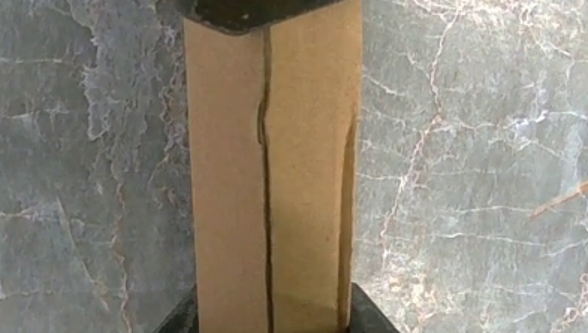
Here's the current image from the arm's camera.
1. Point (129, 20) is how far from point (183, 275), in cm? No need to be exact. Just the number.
7
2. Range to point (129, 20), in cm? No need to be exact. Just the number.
18
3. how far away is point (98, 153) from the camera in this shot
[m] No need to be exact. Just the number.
0.18
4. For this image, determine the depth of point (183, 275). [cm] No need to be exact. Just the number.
19
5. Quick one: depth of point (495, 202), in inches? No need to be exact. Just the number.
8
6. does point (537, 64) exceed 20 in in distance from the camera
No.
